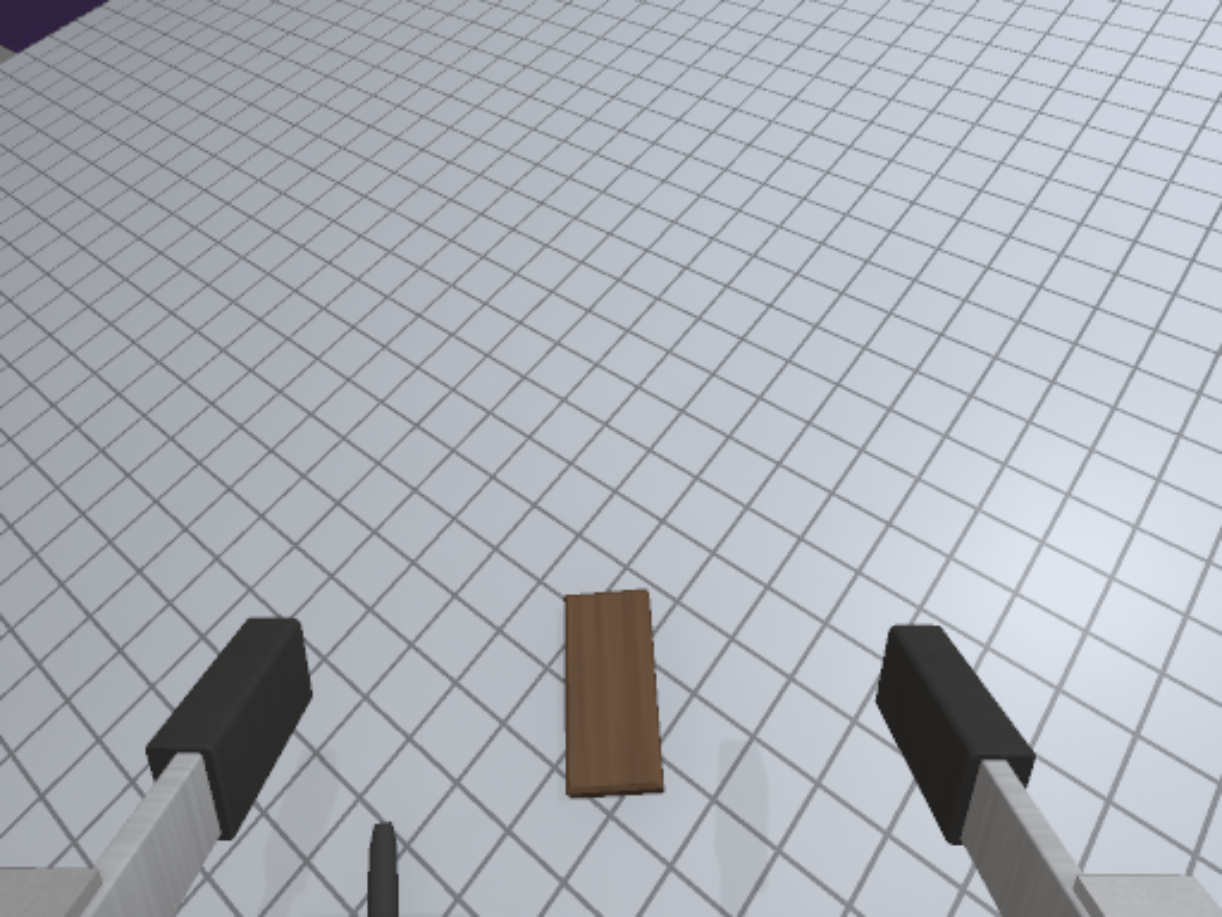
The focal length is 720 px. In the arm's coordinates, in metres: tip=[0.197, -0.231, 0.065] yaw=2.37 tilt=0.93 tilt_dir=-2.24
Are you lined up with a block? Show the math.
Block: pixel (612, 696)
Going straight down, the gripper lands at: (635, 742)
Gap right in the image ≈ -0.007 m
Gap up in the image ≈ 0.013 m
Image right, in the arm's axes = (cos(yaw), sin(yaw)) = (cos(2.37), sin(2.37)) = (-0.717, 0.697)
Image up, in the arm's axes = (-sin(yaw), cos(yaw)) = (-0.697, -0.717)
Move = gap right · image right + gap up · image up = -0.007 · (-0.717, 0.697) + 0.013 · (-0.697, -0.717) = (-0.004, -0.014) m
Target = tip + move = (0.197, -0.231) + (-0.004, -0.014) = (0.193, -0.245) m
Length of the move = √((-0.004)² + (-0.014)²) = 0.015 m
Lined up (within 0.02 m)? 0.015 < 0.02, so yes
